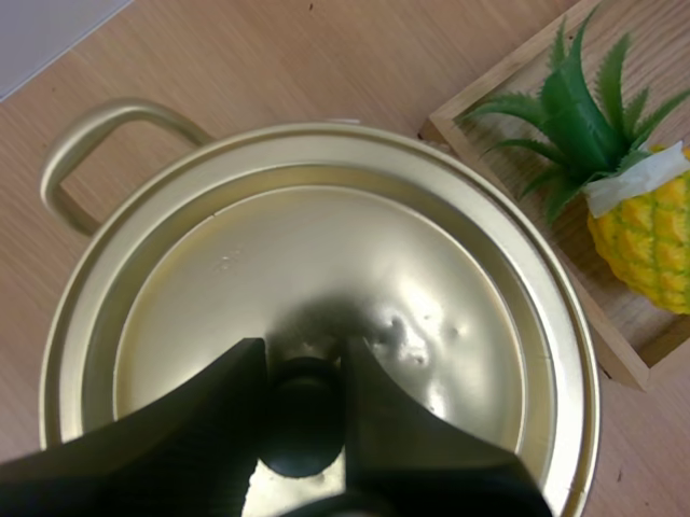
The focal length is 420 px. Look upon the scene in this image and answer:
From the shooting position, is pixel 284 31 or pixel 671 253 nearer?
pixel 671 253

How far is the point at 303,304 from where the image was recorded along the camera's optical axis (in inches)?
5.50

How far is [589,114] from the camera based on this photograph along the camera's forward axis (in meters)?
0.16

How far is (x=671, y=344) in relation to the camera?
19.4 centimetres

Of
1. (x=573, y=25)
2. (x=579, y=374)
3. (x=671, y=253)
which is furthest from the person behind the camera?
(x=573, y=25)

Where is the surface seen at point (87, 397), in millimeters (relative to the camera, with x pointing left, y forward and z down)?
(88, 138, 47)

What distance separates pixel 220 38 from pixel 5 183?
0.13 meters

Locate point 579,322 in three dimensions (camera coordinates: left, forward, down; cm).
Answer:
(-7.3, 13.5, 2.1)

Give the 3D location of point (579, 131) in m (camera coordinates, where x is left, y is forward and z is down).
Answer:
(-0.086, 0.158, -0.048)

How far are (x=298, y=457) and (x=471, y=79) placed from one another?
0.643 feet

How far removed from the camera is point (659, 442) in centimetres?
21.0

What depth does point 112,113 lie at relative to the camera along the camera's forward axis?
12.2 centimetres

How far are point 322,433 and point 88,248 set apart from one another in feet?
0.32

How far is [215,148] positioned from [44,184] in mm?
51

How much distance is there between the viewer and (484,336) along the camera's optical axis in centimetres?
14.1

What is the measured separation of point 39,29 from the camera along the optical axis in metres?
0.20

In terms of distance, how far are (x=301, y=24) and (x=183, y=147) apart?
0.09 meters

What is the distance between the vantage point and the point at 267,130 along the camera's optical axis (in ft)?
0.46

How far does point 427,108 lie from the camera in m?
0.22

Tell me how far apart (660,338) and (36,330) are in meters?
0.31

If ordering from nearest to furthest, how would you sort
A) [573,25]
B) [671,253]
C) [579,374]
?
[579,374] → [671,253] → [573,25]

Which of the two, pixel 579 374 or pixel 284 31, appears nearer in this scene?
pixel 579 374

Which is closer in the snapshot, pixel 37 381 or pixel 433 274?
pixel 433 274
